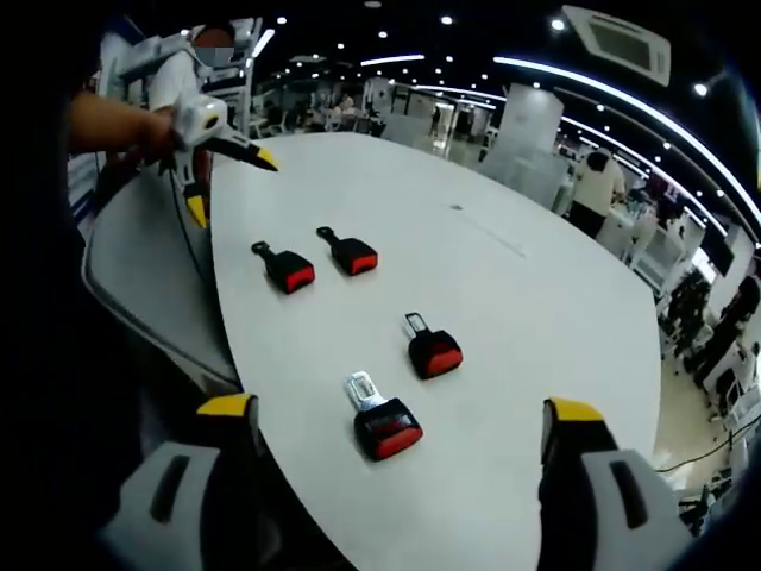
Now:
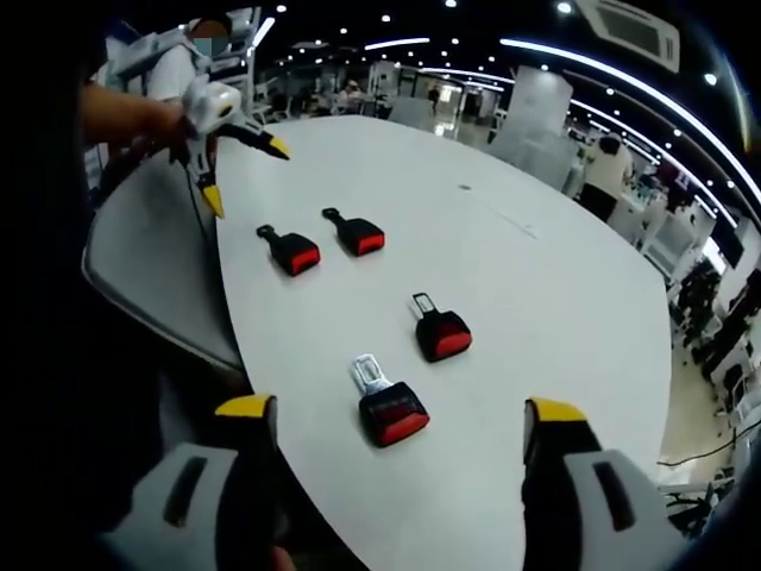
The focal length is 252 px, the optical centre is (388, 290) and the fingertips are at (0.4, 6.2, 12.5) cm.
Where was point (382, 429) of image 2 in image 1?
[377, 443]
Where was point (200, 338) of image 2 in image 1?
[195, 350]
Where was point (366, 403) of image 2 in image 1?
[361, 419]
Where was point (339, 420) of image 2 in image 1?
[335, 434]
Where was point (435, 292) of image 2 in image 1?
[427, 311]
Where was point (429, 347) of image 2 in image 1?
[422, 365]
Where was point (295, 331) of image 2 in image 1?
[291, 347]
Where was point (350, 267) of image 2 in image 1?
[343, 286]
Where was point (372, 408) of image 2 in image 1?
[368, 423]
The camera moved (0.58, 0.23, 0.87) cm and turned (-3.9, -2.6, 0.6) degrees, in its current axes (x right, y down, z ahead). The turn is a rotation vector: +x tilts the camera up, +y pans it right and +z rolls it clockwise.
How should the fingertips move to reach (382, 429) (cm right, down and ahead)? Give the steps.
Same point in image 1: (377, 443)
Lens distortion: too large to triangulate
Estimated depth ≈ 18.0 cm
Right of the camera ≈ -0.5 cm
Down from the camera ≈ 11.1 cm
Offset = (right, down, depth) - fingertips = (-0.5, 11.1, 18.0) - (0.4, 6.2, 12.5) = (-0.9, 4.9, 5.5) cm
If I closed now, would that point be between the fingertips? no
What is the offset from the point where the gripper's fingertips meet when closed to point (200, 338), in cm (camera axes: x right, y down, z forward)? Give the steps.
Same point in image 1: (195, 350)
Lens distortion: too large to triangulate
Estimated depth ≈ 19.3 cm
Right of the camera ≈ -18.5 cm
Down from the camera ≈ 4.7 cm
Offset = (right, down, depth) - fingertips = (-18.5, 4.7, 19.3) - (0.4, 6.2, 12.5) = (-18.9, -1.5, 6.8) cm
If I closed now, would that point be between the fingertips? no
